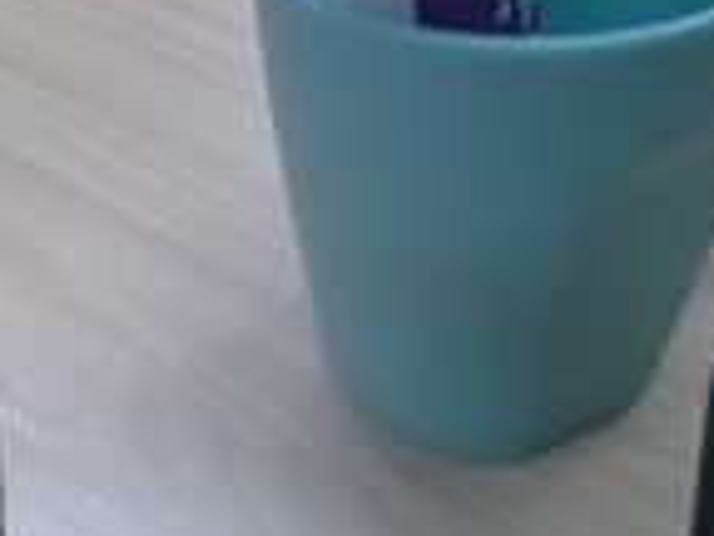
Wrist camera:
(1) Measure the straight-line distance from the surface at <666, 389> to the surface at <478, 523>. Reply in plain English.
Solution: I get 53 millimeters.
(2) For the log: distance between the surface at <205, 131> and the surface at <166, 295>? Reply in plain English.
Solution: I get 65 millimeters.
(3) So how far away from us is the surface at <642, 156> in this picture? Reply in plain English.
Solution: I'd estimate 157 millimeters.
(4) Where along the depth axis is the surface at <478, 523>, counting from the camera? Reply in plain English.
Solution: I'd say 208 millimeters.
